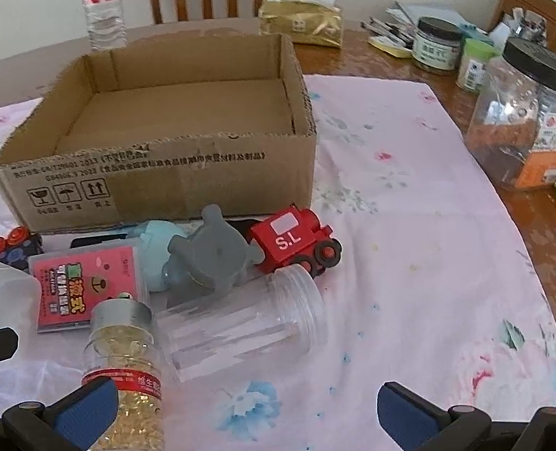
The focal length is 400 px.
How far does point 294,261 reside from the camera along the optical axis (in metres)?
0.259

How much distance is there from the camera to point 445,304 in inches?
10.64

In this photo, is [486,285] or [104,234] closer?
[486,285]

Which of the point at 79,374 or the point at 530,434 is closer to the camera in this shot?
the point at 530,434

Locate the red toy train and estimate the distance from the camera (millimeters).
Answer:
(297, 239), 262 millimeters

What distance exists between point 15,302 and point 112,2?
0.512 m

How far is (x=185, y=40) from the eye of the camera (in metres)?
0.434

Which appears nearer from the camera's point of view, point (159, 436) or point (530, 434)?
point (530, 434)

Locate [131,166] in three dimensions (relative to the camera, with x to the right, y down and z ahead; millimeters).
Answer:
(-101, -44, 269)

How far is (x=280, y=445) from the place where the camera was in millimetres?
199

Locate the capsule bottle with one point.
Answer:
[124,383]

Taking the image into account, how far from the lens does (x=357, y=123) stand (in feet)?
1.417

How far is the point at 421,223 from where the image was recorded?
0.327 meters

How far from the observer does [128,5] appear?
3.863 ft

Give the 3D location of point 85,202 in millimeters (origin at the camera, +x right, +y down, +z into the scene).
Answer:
(-148, -22, 287)

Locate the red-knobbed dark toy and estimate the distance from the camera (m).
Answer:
[13, 245], 0.263 m

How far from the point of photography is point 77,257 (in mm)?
245

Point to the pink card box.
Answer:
(86,286)

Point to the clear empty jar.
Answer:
(246,322)

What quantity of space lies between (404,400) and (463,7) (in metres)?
1.653

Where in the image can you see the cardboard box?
(176, 134)

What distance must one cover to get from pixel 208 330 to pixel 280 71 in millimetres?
351

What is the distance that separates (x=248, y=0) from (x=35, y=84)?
895 millimetres
